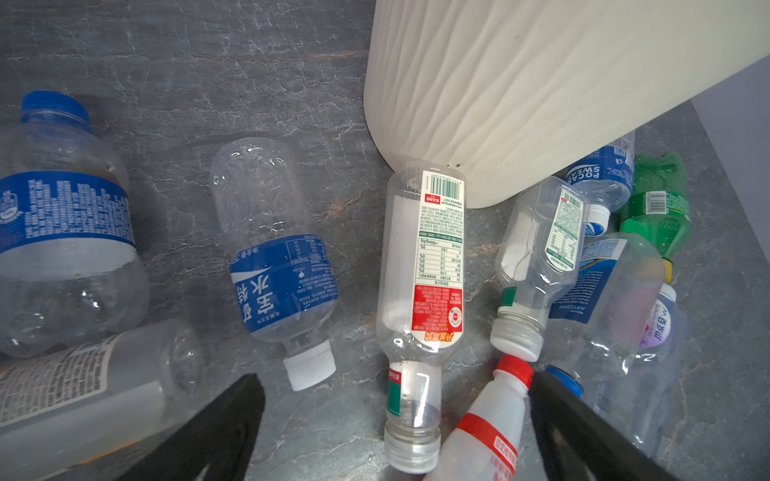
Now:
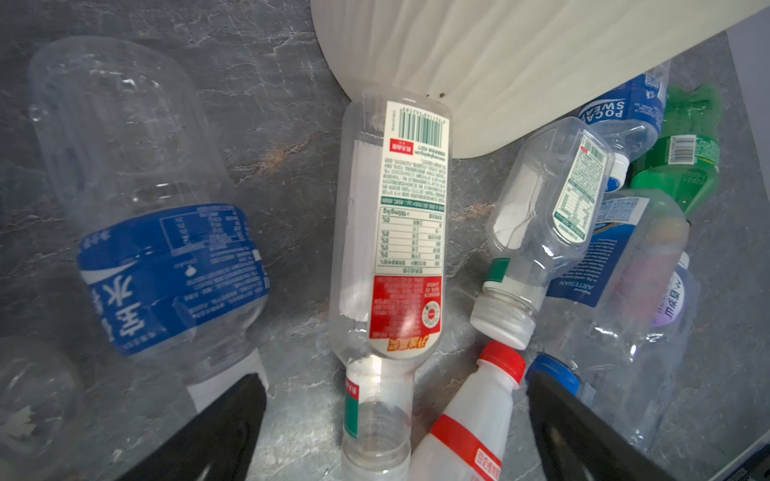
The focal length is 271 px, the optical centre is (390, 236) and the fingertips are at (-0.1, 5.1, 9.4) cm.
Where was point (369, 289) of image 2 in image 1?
[411, 294]
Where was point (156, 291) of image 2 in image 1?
[281, 286]
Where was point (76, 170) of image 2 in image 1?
[238, 212]
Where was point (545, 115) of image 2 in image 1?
[533, 177]
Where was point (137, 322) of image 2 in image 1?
[269, 304]
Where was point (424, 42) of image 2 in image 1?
[447, 135]
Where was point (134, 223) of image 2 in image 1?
[272, 243]
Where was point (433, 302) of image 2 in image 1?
[456, 308]
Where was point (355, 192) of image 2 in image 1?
[400, 229]
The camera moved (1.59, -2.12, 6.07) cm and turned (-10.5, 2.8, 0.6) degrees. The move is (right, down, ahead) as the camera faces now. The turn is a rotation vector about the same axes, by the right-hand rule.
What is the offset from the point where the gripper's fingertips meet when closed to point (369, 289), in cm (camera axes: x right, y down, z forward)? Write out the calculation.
In image 1: (411, 294)
Lens distortion: small
Corrected for the turn = (411, 294) rotated by (10.5, -2.8, -0.6) degrees = (398, 243)
Shift in y = 243 - 289 = -46 px
Pixels from centre = 243 - 236 = 7 px
Depth = (focal length · move down - pixels from centre · move ahead) / shift = (271 · (-2.12) - 7 · 6.07) / (-46) = (-574.52 - 42.49) / (-46) = -617.01 / (-46) = 13.4 cm
Right of the camera ≈ -1.0 cm
Down from the camera ≈ 2.4 cm
Offset = (right, down, depth) - fingertips = (-1.0, 2.4, 13.4) - (-0.1, 5.1, 9.4) = (-0.9, -2.7, 4.0) cm
Between the fingers? no
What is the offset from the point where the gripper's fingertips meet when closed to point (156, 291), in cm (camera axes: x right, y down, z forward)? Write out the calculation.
In image 1: (281, 286)
Lens distortion: small
Corrected for the turn = (281, 286) rotated by (10.5, -2.8, -0.6) degrees = (268, 237)
Shift in x = 268 - 156 = 112 px
Pixels from centre = 268 - 390 = -122 px
Depth = (focal length · move right - pixels from centre · move ahead) / shift = (271 · 1.59 - (-122) · 6.07) / 112 = (430.89 - (-740.54)) / 112 = 1171.43 / 112 = 10.5 cm
Right of the camera = (x - centre x) · depth / focal length = (156 - 390) · 10.5 / 271 = -9.1 cm
Down from the camera = (y - centre y) · depth / focal length = (291 - 236) · 10.5 / 271 = 2.1 cm
Offset = (right, down, depth) - fingertips = (-9.1, 2.1, 10.5) - (-0.1, 5.1, 9.4) = (-9.0, -3.0, 1.1) cm
Between the fingers? no
